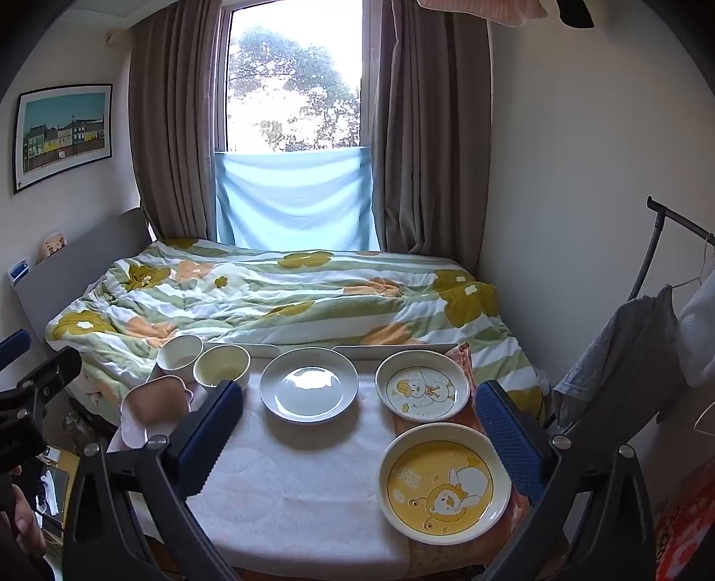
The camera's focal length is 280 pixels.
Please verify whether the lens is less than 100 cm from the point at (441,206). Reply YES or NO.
NO

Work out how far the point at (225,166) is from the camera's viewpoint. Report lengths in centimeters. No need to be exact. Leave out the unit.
139

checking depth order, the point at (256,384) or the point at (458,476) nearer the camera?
point at (458,476)

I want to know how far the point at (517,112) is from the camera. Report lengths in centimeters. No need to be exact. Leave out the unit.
93

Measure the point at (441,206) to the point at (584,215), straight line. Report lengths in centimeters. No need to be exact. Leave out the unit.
81

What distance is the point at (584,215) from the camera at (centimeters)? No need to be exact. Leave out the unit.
69

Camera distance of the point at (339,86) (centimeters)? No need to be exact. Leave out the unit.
128

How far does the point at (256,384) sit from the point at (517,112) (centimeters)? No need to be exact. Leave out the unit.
155

